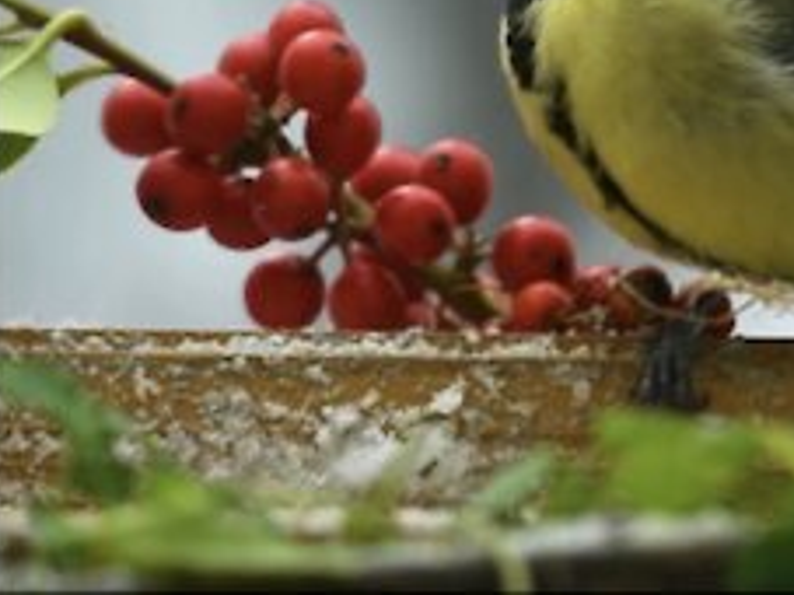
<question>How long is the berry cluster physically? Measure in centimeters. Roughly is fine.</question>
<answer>8 centimeters</answer>
